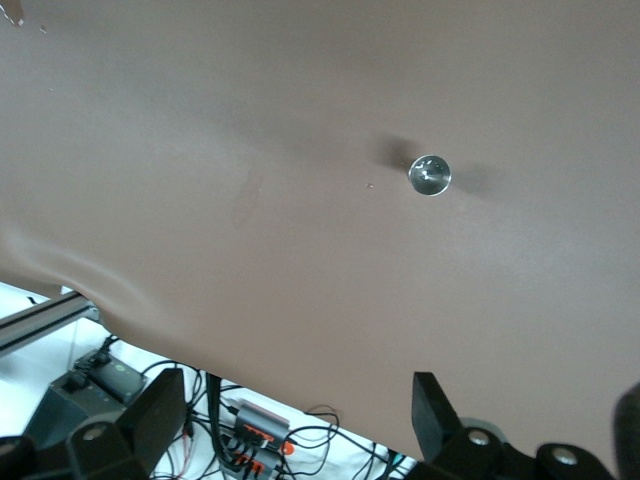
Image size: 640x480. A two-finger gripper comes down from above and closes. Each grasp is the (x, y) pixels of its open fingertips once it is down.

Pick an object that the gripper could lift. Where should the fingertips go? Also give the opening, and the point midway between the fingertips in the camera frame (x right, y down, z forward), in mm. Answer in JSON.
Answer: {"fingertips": [[417, 199], [438, 148]], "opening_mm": 67, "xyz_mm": [130, -87, 484]}

